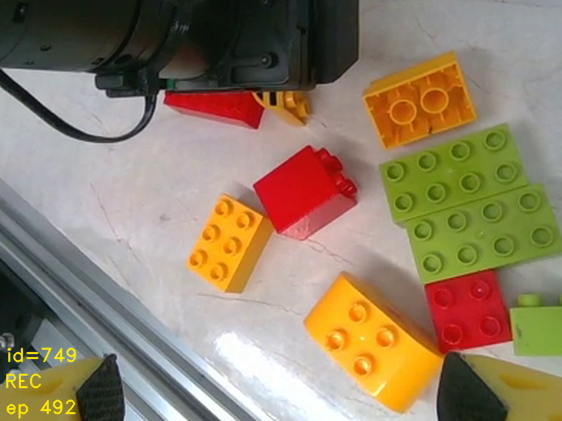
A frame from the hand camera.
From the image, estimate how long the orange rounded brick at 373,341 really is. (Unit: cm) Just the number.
5.9
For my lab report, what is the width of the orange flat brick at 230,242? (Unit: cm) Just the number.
3.5
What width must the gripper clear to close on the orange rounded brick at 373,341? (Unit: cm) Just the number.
3.1
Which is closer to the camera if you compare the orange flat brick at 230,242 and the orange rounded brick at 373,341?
orange rounded brick
